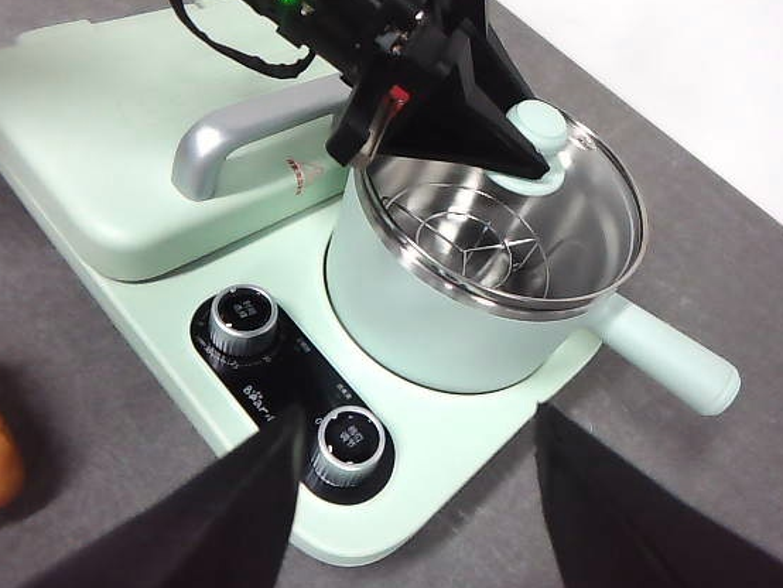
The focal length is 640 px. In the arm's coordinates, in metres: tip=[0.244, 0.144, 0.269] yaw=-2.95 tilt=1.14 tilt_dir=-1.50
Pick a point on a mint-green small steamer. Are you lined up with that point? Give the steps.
Mint-green small steamer: at (436, 320)
Spot straight below the gripper: below the image
Error right in the image ≈ 0.040 m
Error up in the image ≈ 0.129 m
Image right, in the arm's axes = (cos(yaw), sin(yaw)) = (cos(-2.95), sin(-2.95)) = (-0.982, -0.190)
Image up, in the arm's axes = (-sin(yaw), cos(yaw)) = (0.190, -0.982)
Move = error right × image right + error up × image up = 0.040 × (-0.982, -0.190) + 0.129 × (0.190, -0.982) = (-0.015, -0.134) m
New position = tip + move = (0.244, 0.144) + (-0.015, -0.134) = (0.229, 0.010) m
Distance to move = √((-0.015)² + (-0.134)²) = 0.135 m
Lined up (within 0.02 m)? 0.135 ≥ 0.02, so no
